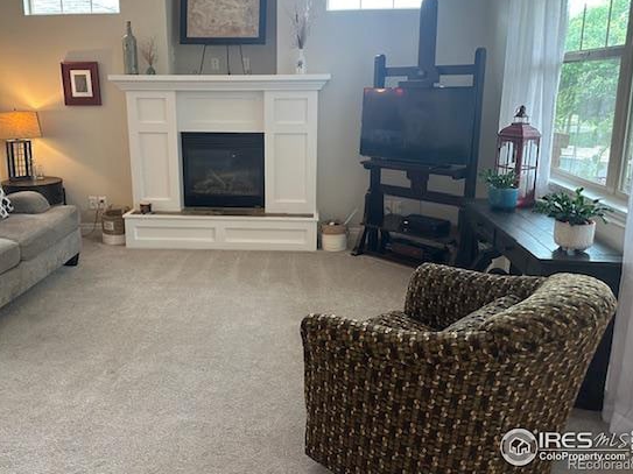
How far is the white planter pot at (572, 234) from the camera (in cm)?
215.2
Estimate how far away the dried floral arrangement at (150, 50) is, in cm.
450.6
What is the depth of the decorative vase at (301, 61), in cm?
425.8
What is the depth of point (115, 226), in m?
4.57
